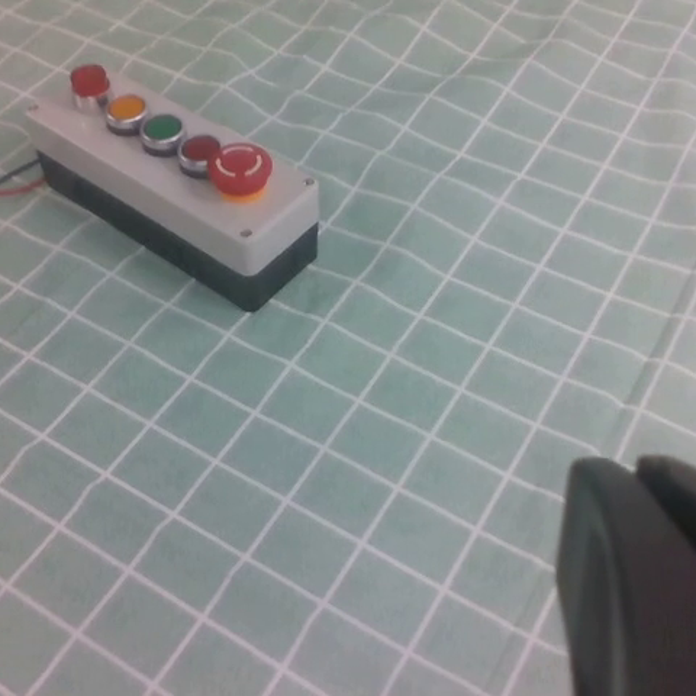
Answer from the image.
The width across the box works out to 9.4 centimetres.
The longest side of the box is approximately 21.3 centimetres.
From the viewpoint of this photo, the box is 53.9 centimetres away.
